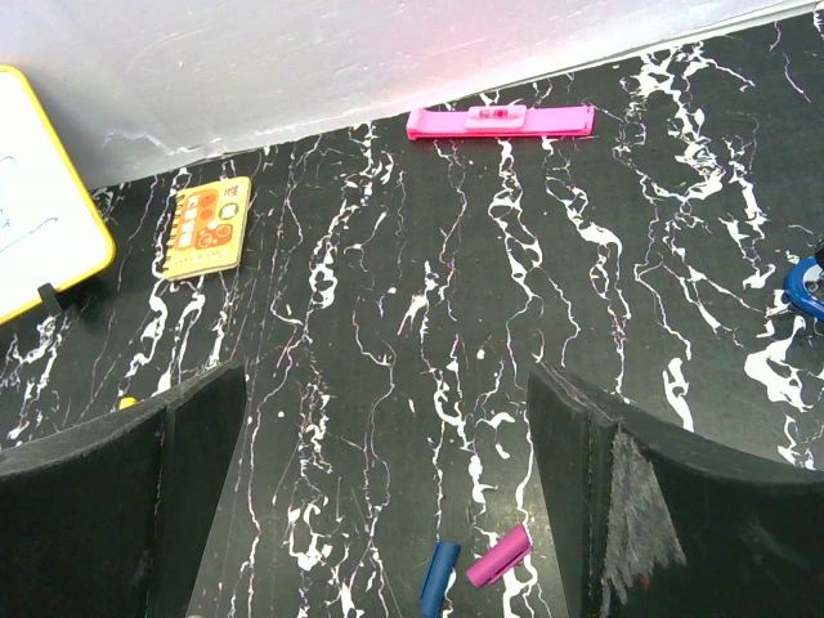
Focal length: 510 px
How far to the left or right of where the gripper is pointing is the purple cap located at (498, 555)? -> right: 2.2 in
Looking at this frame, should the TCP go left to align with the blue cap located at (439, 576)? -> nope
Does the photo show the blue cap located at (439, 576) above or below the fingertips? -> below
